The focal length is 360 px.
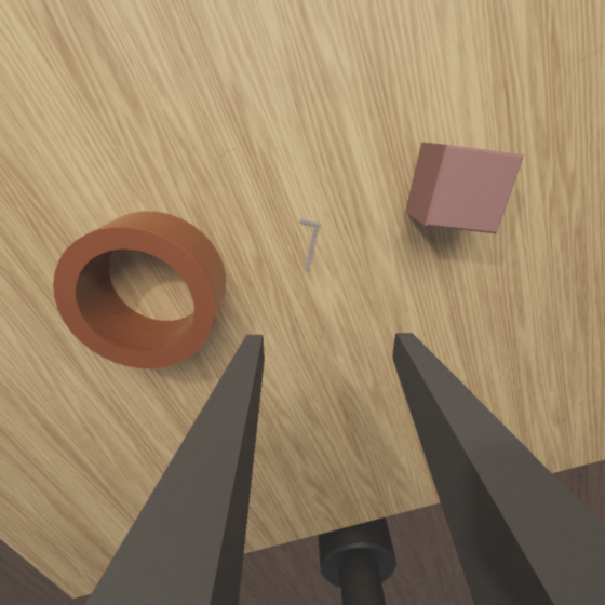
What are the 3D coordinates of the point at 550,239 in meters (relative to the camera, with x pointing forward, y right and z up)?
(0.278, 0.190, 0.048)

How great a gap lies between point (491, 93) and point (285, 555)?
1690mm

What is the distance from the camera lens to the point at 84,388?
32.7 centimetres

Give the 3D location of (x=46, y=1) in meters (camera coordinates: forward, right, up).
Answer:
(0.209, -0.147, 0.173)

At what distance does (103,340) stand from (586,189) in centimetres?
35.9

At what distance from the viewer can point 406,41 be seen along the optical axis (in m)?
0.222

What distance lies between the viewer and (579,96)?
0.237 metres

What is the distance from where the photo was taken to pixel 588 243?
28.0cm

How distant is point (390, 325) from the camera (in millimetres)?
307

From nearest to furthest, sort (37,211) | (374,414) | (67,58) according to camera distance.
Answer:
(67,58) → (37,211) → (374,414)

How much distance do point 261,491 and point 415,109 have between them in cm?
38.2

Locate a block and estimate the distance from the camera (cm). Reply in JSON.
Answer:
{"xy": [461, 187], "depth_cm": 21.4}

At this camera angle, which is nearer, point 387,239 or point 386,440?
point 387,239

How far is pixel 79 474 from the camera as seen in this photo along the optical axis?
1.227ft

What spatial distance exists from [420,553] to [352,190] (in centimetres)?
169.8

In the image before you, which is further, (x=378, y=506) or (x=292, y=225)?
(x=378, y=506)

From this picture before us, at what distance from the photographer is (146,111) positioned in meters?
0.234

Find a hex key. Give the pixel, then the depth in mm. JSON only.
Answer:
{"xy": [312, 240], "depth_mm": 270}

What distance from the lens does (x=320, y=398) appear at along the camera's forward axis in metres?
0.339
